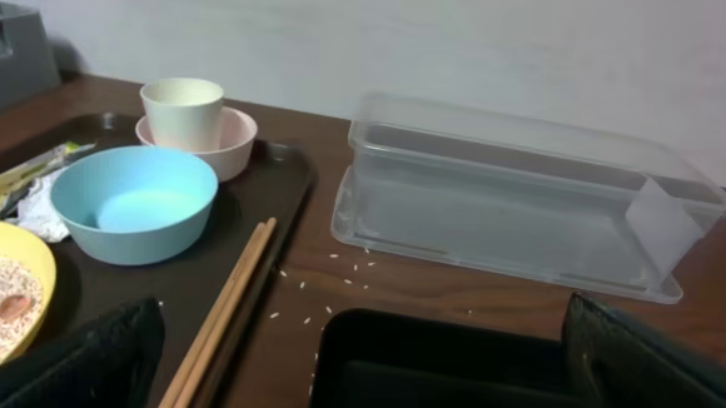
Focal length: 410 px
The small white cup near (177,114) width?
approximately 6.4 centimetres

From this vantage point, how far off is the black tray near (265,193)?
approximately 41.9 centimetres

How far does the small white cup near (177,114) sit from the light blue bowl near (132,195)?
approximately 8.3 centimetres

